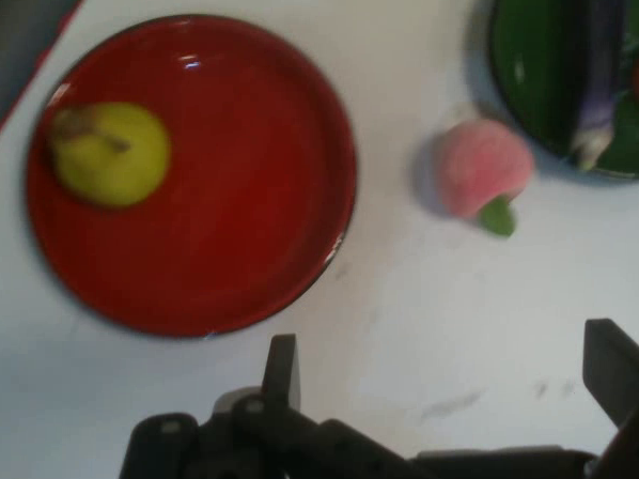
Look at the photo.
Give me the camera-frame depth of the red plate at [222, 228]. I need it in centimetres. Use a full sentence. The red plate at [222, 228] appears at a camera distance of 49.7 cm.
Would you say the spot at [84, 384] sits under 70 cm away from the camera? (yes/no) Yes
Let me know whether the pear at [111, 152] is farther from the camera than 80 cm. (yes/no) No
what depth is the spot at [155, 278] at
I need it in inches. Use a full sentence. The depth of the spot at [155, 278] is 19.2 in.
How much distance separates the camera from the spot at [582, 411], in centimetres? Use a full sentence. The distance between the lens and the spot at [582, 411] is 50.6 cm.
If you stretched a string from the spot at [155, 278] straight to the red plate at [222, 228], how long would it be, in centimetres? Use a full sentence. The spot at [155, 278] and the red plate at [222, 228] sit about 6.3 cm from each other.
